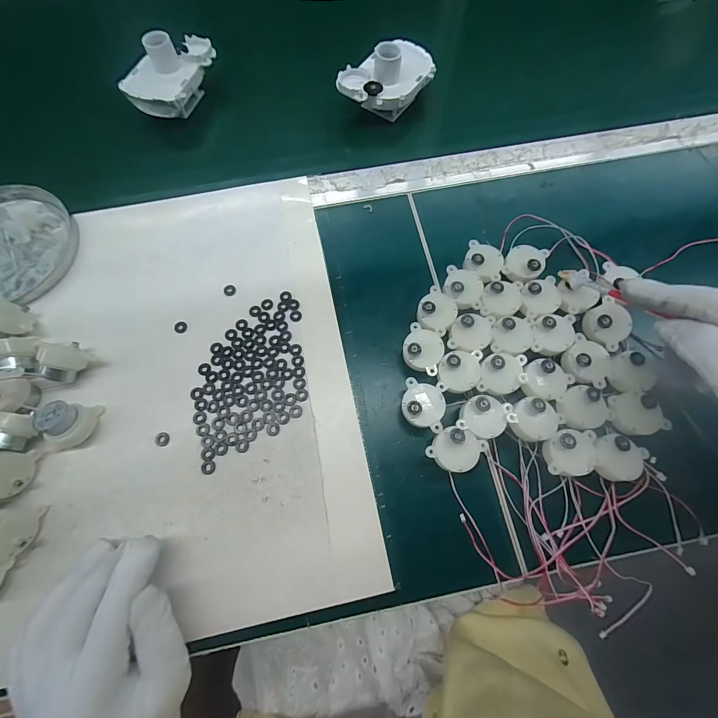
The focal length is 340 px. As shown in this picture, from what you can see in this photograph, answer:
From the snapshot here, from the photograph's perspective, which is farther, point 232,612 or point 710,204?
point 710,204

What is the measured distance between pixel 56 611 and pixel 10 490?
101 mm

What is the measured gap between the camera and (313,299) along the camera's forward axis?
0.31m

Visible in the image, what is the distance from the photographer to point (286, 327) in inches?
11.82

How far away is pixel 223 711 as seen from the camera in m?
0.40

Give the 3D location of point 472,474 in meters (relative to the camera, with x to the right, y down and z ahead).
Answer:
(0.088, 0.089, 0.260)

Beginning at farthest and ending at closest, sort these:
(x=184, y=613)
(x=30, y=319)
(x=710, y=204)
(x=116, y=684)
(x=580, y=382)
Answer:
(x=710, y=204) > (x=30, y=319) > (x=580, y=382) > (x=184, y=613) > (x=116, y=684)

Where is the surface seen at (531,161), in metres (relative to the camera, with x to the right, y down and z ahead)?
(0.182, -0.209, 0.355)

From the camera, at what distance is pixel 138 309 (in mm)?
300

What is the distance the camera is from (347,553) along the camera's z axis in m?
0.25

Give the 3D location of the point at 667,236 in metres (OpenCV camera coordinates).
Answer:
(0.296, -0.118, 0.324)

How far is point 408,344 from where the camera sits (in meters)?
0.27

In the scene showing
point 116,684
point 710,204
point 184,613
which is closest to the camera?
point 116,684

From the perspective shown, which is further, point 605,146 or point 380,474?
point 605,146

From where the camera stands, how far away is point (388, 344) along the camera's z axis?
296 mm

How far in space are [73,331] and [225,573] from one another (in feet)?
0.80

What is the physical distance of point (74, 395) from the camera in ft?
0.93

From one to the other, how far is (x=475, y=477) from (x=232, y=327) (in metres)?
0.24

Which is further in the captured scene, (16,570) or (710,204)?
(710,204)

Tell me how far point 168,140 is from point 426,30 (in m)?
0.56

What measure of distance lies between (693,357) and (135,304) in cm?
41.2

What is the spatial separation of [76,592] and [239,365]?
0.17m

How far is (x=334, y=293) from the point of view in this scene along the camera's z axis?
311mm
